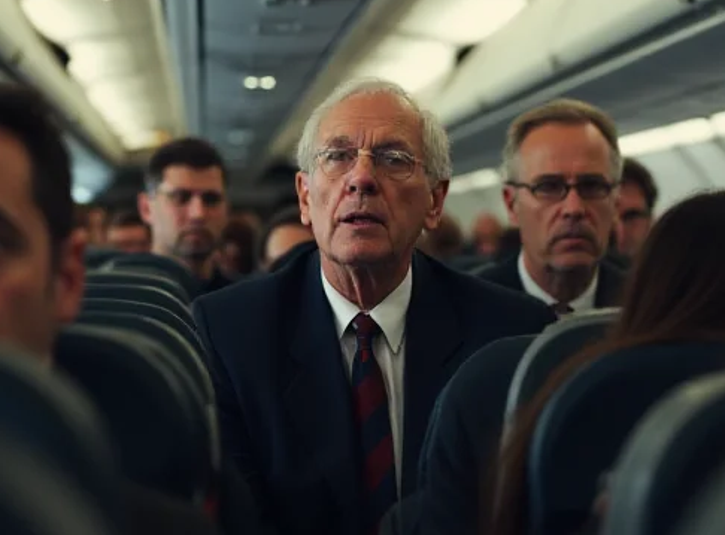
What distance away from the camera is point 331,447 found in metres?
3.73

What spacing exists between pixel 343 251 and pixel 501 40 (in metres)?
9.44

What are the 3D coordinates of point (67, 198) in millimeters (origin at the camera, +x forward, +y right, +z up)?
(2299, -453, 105)

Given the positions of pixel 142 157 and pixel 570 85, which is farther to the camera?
pixel 142 157

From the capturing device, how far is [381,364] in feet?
13.1

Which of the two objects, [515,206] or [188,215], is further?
[188,215]

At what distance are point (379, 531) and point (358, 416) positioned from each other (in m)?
0.37

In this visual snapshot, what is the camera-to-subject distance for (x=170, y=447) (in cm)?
227

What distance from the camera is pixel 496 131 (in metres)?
15.6

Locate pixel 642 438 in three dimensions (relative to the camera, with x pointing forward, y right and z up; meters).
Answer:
(1.62, 0.31, -0.19)

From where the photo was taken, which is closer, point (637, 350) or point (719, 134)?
point (637, 350)

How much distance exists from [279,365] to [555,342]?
4.46ft

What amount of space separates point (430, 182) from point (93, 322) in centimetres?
169

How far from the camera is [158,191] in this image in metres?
7.98

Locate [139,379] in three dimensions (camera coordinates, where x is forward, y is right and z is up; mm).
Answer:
(2232, -334, -168)

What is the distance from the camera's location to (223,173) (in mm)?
8117

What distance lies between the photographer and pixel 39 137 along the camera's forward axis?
224 centimetres

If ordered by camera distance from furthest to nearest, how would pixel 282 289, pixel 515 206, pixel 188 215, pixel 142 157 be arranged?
pixel 142 157 → pixel 188 215 → pixel 515 206 → pixel 282 289

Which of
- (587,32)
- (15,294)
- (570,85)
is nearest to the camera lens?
(15,294)

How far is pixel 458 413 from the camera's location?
2991 millimetres

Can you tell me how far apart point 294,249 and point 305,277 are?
0.60 m

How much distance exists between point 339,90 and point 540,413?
6.75ft

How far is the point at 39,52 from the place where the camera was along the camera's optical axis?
42.5ft
